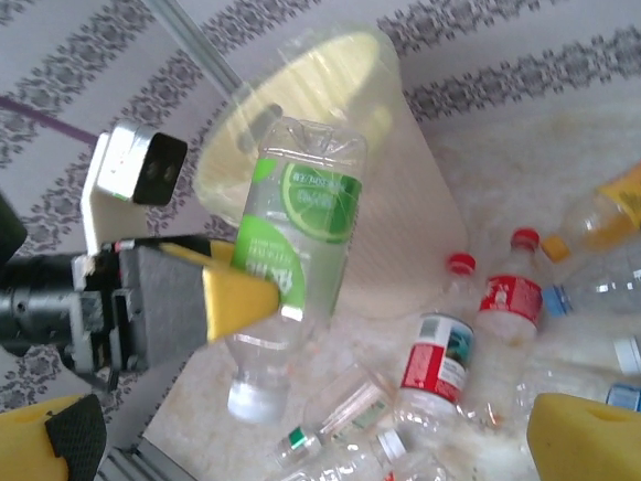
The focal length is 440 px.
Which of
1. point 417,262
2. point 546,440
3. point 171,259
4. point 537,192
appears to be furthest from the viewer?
point 537,192

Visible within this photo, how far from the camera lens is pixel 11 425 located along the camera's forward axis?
74mm

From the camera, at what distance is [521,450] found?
41.4 centimetres

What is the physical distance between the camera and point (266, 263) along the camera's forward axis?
215 millimetres

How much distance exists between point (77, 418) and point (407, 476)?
1.315ft

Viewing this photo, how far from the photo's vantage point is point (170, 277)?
19.9cm

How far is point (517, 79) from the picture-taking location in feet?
2.184

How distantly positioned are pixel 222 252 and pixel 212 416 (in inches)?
20.47

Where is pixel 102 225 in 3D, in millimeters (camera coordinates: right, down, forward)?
(-119, -8, 233)

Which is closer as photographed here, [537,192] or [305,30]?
[537,192]

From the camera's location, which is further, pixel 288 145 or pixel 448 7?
pixel 448 7

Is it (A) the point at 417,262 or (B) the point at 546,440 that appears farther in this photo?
(A) the point at 417,262

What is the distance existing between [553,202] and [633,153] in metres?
0.108

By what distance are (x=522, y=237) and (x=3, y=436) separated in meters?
0.535

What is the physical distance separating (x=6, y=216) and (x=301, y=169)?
16.6 centimetres

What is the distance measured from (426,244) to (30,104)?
2.184 feet

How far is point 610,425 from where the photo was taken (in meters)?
0.074

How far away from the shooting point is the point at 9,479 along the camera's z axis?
6.5 centimetres

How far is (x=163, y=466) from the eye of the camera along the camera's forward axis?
2.255ft

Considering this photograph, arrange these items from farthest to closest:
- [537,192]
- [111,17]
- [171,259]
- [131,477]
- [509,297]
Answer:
[111,17], [131,477], [537,192], [509,297], [171,259]

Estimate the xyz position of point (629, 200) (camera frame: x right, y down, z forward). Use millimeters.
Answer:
(321, -42, 453)

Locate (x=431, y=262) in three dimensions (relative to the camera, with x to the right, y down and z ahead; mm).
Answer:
(140, 27, 550)

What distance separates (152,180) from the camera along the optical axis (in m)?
0.240
